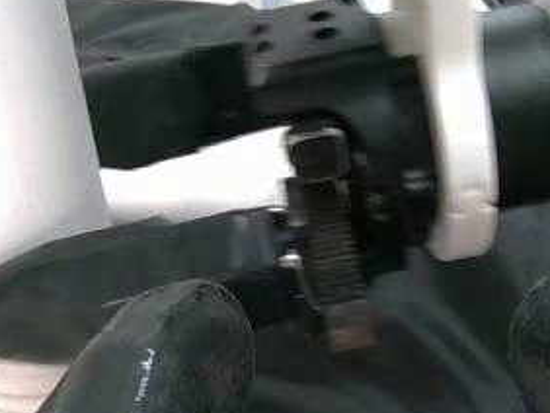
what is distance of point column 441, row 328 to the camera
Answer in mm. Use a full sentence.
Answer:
Point column 441, row 328 lies at roughly 264 mm from the camera.
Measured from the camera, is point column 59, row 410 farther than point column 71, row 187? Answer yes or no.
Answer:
no
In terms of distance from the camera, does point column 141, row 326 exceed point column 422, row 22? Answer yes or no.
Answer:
no
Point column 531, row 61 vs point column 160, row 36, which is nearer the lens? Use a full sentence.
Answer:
Of point column 531, row 61 and point column 160, row 36, the shallower in depth is point column 531, row 61.
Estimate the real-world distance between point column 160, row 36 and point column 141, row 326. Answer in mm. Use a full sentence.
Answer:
The segment joining point column 160, row 36 and point column 141, row 326 has a length of 477 mm.
